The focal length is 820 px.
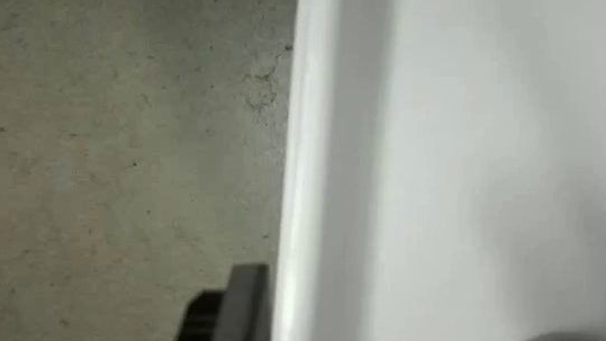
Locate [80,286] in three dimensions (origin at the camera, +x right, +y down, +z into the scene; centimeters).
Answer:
(-30.4, 15.9, 113.4)

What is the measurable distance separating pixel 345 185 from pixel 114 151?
2.980ft

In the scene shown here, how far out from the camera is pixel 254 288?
143 mm

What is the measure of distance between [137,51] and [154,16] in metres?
0.05

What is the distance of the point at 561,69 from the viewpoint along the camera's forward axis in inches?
9.04

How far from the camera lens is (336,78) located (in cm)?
23.5

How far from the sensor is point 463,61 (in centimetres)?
23.7

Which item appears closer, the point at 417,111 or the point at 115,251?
the point at 417,111

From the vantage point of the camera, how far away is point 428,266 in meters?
0.24

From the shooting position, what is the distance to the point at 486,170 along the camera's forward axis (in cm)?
23.6

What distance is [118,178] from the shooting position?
1.11 meters

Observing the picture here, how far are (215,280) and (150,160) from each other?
0.18 metres

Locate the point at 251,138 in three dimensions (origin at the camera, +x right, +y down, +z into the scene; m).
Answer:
(-0.065, -0.039, 1.052)

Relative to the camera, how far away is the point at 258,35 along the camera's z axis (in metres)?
1.04

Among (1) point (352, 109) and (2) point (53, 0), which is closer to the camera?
(1) point (352, 109)

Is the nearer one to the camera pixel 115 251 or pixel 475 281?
pixel 475 281

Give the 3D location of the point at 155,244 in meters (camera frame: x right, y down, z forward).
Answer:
(-0.195, 0.099, 1.098)

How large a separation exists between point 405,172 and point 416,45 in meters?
0.04

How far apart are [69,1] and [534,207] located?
3.257ft

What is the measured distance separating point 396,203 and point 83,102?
3.077ft

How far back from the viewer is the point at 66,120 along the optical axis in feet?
3.71
